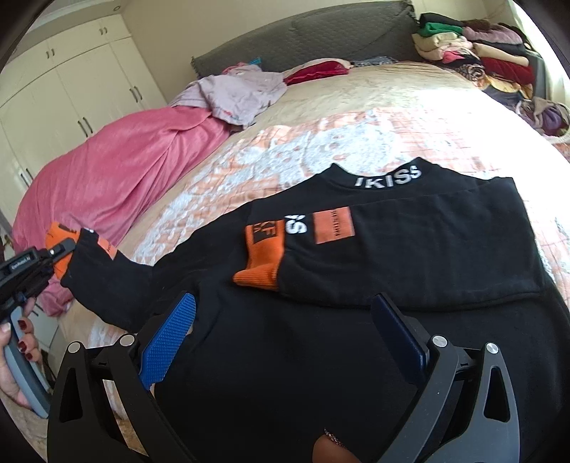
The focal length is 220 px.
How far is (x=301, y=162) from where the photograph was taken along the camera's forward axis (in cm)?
38.7

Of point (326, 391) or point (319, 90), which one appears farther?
point (319, 90)

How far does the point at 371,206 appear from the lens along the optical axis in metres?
0.24

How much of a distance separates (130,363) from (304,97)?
3.387 feet

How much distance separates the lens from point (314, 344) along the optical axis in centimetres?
15.6

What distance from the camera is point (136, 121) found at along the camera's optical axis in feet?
1.63

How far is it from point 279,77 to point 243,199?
136.8cm

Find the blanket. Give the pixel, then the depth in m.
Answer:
(118,171), 0.447 m

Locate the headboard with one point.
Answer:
(321,39)

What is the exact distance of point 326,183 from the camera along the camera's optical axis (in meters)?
0.28

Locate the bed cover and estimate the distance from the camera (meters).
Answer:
(356, 118), 0.464 meters

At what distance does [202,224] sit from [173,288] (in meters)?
0.14

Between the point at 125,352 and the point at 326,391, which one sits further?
the point at 326,391

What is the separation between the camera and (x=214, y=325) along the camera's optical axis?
193 mm

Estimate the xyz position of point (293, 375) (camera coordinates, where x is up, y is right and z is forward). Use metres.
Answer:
(-0.108, 0.008, 0.140)

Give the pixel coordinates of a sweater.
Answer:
[392,256]

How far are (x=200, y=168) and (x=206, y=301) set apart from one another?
20.21 inches

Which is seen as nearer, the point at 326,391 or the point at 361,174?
the point at 326,391

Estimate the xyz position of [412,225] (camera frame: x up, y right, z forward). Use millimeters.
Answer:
(9, 134, 200)

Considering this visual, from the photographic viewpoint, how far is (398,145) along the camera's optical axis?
32.9 cm

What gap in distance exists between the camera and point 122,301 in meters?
0.22
